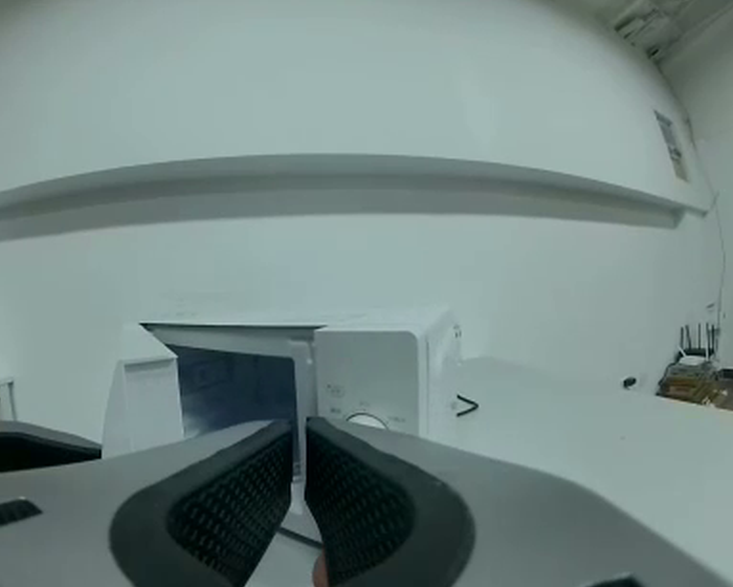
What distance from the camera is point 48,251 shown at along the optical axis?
67.6cm

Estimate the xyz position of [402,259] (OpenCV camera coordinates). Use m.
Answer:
(0.135, -0.125, 1.071)

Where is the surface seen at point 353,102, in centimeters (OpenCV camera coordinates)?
(-2.3, -65.4, 88.3)

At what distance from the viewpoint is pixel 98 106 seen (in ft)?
2.015

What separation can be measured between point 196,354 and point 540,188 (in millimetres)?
1549

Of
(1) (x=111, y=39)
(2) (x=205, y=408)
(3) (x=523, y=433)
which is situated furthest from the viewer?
(1) (x=111, y=39)

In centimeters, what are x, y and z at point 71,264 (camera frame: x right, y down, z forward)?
(-105.1, -9.2, 71.1)

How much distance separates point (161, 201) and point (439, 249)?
104.3 centimetres

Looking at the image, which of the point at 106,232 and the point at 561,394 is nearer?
the point at 561,394

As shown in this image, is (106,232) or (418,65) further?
(418,65)

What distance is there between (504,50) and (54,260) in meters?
2.187

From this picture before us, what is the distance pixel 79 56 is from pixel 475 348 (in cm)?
200.6

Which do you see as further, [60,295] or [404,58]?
[404,58]

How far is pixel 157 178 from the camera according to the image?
0.776 m

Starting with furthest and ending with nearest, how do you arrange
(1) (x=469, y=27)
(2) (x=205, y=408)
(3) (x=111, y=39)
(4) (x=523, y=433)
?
(1) (x=469, y=27) > (3) (x=111, y=39) > (4) (x=523, y=433) > (2) (x=205, y=408)

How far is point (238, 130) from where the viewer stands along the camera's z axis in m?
0.766

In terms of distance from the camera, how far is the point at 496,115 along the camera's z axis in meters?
1.065

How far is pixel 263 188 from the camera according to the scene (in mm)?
929

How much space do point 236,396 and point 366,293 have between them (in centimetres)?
59.1

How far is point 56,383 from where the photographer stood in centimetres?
67.8

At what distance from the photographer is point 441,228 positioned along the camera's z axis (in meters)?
1.123

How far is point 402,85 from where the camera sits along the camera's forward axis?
0.946 metres

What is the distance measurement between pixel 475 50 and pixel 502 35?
300 mm
